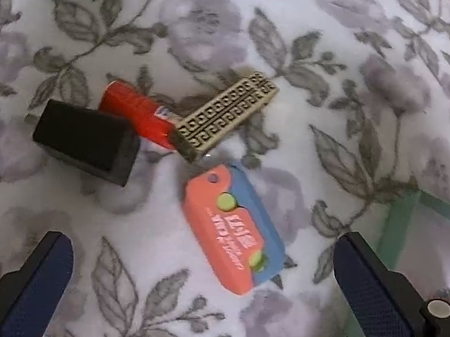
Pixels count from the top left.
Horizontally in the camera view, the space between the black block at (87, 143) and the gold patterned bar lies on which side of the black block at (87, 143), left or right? right
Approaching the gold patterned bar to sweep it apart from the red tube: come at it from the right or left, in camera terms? left
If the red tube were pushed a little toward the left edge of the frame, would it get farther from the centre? yes
